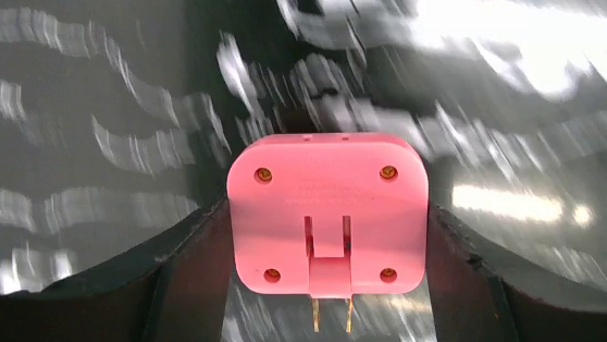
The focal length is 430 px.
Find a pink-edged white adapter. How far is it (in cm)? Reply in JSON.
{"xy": [330, 208], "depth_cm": 13.6}
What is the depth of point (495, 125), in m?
0.157
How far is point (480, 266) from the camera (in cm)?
9.1
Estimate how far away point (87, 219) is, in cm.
18.4
